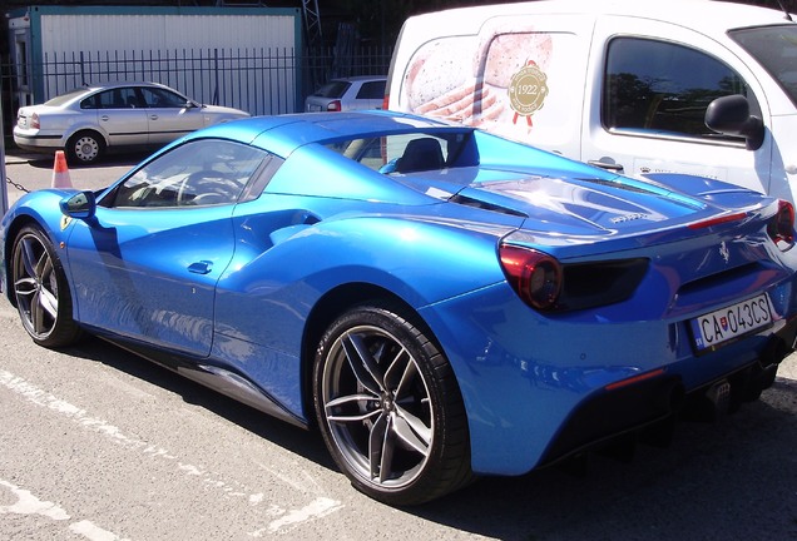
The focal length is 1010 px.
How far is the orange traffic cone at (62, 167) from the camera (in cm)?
968.8
